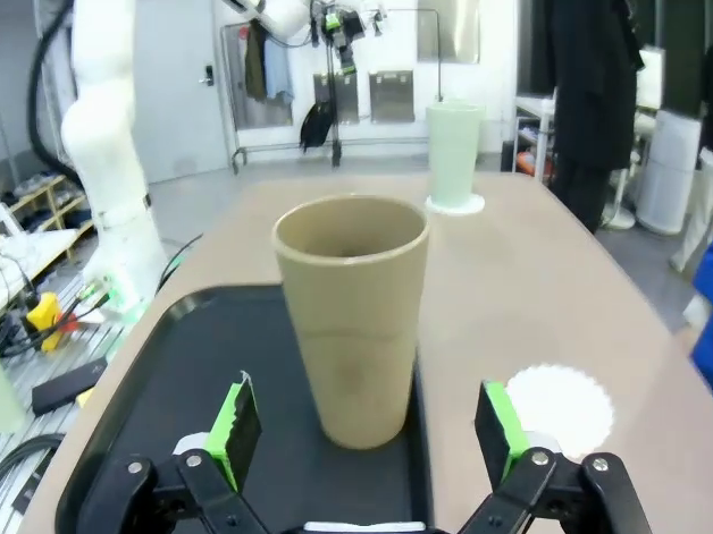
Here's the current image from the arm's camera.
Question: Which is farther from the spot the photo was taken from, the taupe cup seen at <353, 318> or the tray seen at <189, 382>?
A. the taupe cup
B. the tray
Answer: B

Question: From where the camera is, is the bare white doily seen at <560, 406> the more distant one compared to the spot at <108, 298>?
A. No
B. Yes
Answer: A

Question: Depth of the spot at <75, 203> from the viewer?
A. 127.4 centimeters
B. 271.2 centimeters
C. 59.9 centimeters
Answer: B

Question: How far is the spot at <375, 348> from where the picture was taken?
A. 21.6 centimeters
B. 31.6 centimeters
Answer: A

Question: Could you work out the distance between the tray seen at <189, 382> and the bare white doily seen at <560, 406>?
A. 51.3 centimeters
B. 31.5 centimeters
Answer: B

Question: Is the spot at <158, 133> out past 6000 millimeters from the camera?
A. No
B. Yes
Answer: A

